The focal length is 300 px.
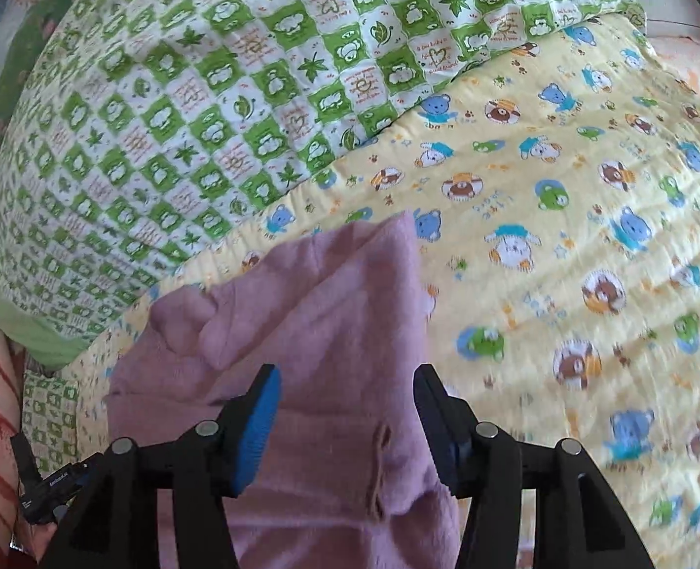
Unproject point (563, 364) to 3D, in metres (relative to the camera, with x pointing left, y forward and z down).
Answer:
(-0.122, 0.138, 0.045)

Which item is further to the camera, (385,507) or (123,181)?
(123,181)

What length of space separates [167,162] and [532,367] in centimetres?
37.0

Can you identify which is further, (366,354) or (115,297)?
(115,297)

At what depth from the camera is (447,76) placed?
0.712 feet

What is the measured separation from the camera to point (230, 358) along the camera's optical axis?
0.242 metres

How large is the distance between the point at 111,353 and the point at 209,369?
1.052ft

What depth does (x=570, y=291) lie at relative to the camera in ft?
0.492

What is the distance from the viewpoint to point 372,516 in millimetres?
132

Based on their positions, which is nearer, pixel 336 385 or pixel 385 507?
pixel 385 507

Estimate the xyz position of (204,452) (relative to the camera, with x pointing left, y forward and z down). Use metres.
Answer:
(0.038, 0.064, 0.044)

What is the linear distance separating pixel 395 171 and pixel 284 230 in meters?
0.128

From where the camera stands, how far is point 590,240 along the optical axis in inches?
5.89

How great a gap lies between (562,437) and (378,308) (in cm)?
13.4

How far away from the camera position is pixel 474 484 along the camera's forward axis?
61 millimetres

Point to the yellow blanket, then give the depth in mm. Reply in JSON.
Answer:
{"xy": [596, 263], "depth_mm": 145}

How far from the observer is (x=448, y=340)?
179 millimetres

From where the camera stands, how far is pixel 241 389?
22.0 cm
